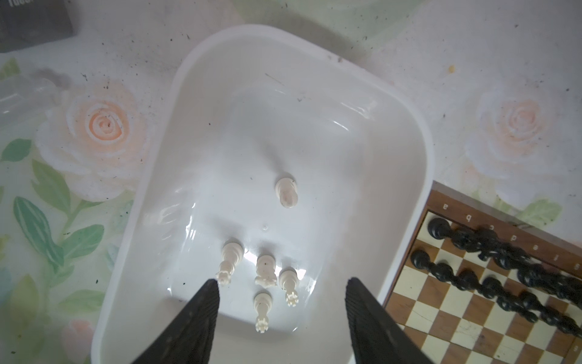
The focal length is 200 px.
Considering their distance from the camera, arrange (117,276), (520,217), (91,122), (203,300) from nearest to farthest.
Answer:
(203,300) < (117,276) < (91,122) < (520,217)

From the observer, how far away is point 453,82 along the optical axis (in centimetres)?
18.9

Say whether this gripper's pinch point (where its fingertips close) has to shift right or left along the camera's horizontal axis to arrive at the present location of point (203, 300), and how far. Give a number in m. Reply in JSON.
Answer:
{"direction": "left", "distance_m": 0.030}

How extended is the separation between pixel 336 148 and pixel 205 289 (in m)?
0.144

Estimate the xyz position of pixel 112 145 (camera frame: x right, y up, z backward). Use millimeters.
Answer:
(-147, 24, -175)

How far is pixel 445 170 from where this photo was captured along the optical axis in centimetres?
19.7

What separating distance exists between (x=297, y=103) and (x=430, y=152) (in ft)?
0.342

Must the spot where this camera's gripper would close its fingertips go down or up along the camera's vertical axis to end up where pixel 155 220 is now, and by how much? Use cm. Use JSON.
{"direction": "up", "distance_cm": 2.2}

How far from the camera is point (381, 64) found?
18.3 centimetres

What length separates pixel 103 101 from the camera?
0.172 metres

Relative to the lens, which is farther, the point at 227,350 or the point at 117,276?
the point at 227,350

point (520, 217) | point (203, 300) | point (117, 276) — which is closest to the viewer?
point (203, 300)

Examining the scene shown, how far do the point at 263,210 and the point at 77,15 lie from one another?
0.695ft

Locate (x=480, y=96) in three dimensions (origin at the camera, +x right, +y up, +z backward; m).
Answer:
(0.185, 0.069, -0.192)

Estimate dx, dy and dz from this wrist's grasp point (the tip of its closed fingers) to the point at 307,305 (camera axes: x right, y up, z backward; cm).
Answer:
(2.4, -6.8, -10.5)

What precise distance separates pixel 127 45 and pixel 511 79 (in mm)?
344

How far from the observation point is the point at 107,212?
7.13 inches

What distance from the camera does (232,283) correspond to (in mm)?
193

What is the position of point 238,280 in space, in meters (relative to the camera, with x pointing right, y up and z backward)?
(-0.043, -0.092, -0.193)

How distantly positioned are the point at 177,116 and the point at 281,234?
0.124 metres

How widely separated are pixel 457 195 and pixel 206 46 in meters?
0.245

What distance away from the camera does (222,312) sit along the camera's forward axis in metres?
0.196

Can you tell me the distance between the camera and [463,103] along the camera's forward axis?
0.191 metres

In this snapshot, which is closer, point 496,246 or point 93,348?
point 93,348

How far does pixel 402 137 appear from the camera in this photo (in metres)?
0.136

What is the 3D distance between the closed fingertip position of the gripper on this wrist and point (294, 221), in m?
0.097

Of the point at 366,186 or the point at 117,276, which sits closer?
the point at 117,276
